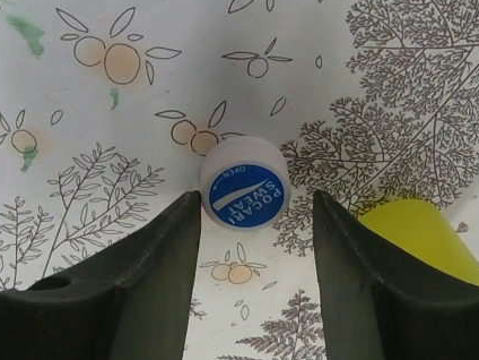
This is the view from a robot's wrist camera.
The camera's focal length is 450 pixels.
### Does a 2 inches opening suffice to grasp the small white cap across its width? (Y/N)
Y

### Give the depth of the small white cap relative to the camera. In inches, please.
5.3

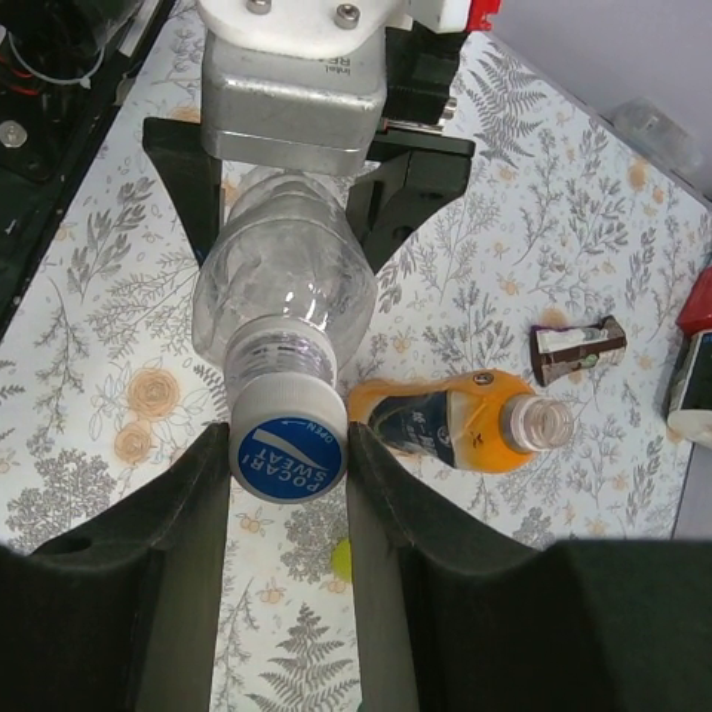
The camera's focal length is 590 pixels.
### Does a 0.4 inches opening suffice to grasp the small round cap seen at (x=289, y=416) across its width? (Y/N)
N

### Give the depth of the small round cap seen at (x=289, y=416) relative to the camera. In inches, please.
5.0

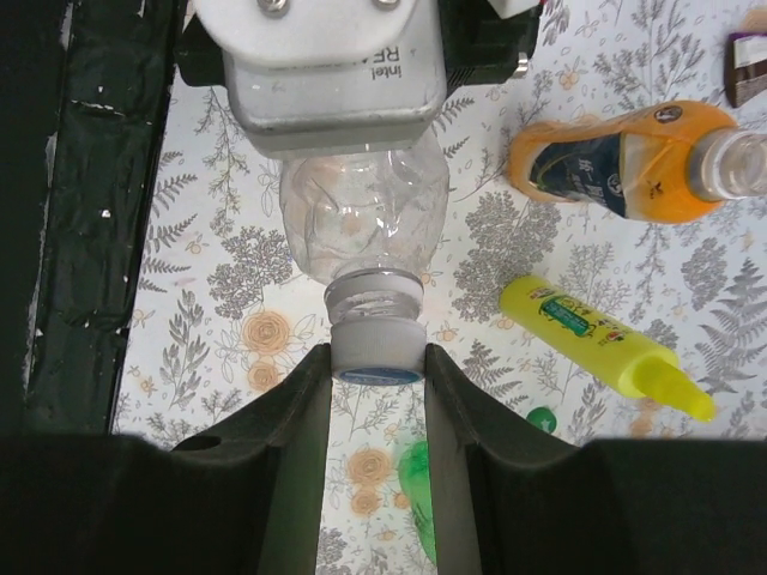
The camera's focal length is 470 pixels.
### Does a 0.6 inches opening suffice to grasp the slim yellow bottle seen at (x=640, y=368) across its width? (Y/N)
N

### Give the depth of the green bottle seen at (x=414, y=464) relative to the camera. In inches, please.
17.4

